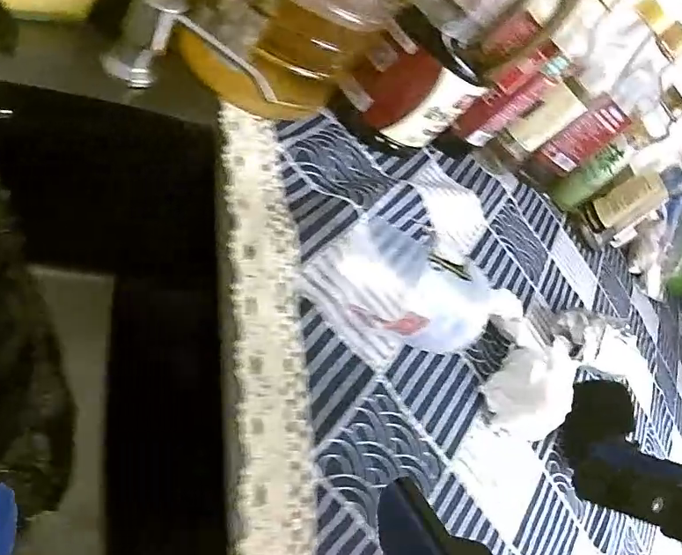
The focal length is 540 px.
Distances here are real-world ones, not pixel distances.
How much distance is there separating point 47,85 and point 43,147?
0.046 meters

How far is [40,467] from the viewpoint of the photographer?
0.725ft

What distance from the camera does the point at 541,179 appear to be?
1.836ft

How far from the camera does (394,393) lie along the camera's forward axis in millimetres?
307

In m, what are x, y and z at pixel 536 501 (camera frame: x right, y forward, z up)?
(0.148, 0.350, -0.151)

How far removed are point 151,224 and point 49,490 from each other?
211 mm

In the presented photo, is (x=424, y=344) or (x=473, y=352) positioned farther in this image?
(x=473, y=352)

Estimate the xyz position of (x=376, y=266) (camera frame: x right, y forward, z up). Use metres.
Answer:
(0.022, 0.344, 0.007)

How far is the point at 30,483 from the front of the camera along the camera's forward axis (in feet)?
0.712

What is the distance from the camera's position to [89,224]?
0.364 metres

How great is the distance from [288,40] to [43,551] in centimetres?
37.1

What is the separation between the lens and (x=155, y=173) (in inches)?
13.26

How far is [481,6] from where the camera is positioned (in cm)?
34.4

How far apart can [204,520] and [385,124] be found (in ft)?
0.972

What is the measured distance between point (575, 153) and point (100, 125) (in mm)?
455

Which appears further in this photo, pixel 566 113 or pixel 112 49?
pixel 566 113

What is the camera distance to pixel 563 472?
38.6 centimetres

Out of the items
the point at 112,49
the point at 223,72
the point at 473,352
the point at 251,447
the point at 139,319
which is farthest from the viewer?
the point at 139,319

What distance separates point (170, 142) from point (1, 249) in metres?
0.123

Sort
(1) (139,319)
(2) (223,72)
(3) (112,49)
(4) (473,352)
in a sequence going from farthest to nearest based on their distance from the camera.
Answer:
(1) (139,319)
(4) (473,352)
(2) (223,72)
(3) (112,49)

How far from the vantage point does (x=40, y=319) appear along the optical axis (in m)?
0.258

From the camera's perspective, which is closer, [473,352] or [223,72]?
[223,72]

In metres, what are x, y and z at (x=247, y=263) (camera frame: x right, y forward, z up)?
(-0.049, 0.283, 0.007)
